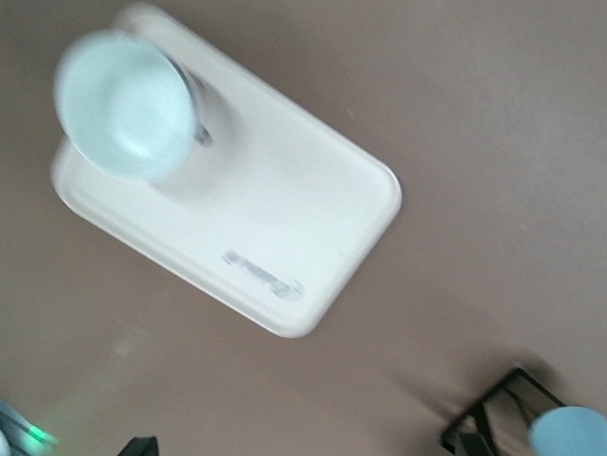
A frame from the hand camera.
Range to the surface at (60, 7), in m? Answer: About 0.490m from the camera.
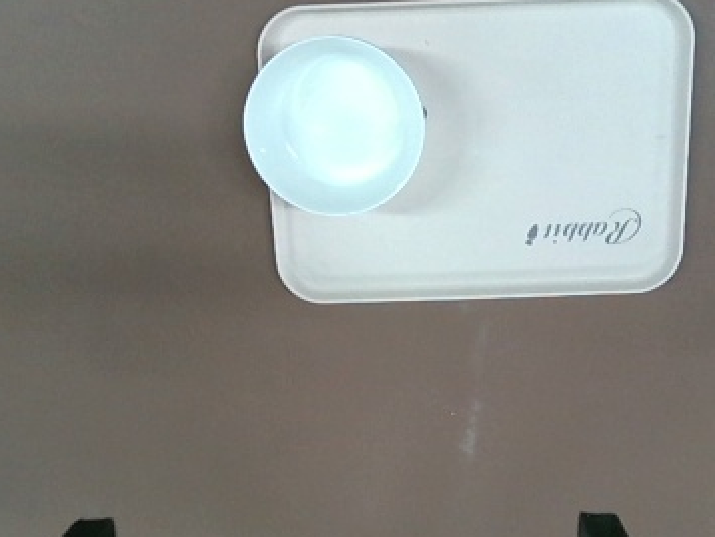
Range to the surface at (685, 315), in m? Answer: About 0.594m from the camera.
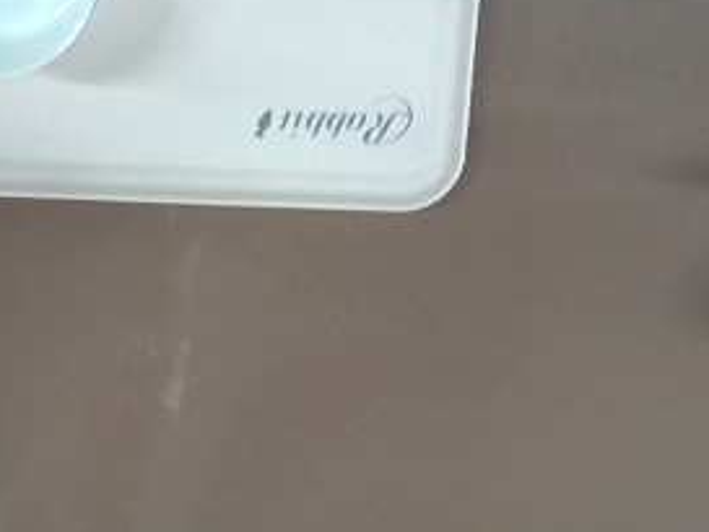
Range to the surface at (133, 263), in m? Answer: About 0.589m from the camera.
